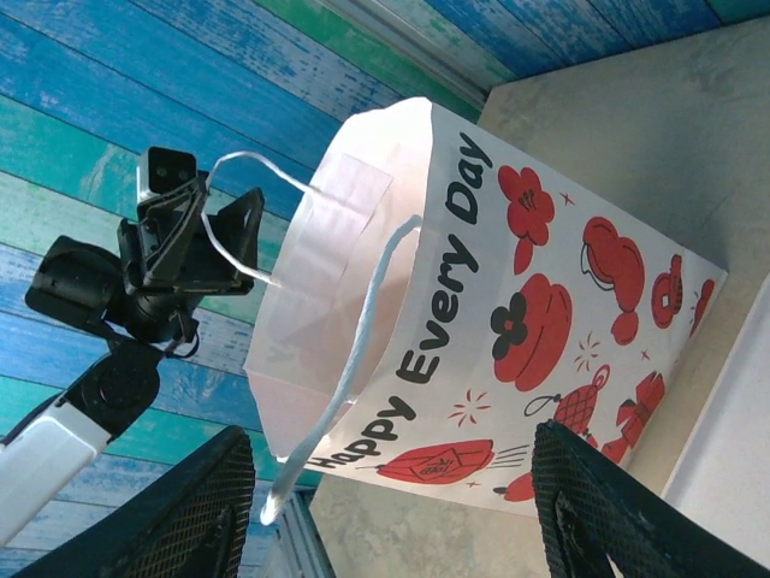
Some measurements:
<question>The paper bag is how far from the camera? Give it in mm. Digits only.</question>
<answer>225</answer>
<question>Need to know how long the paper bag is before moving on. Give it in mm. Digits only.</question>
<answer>282</answer>
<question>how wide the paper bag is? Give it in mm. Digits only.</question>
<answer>183</answer>
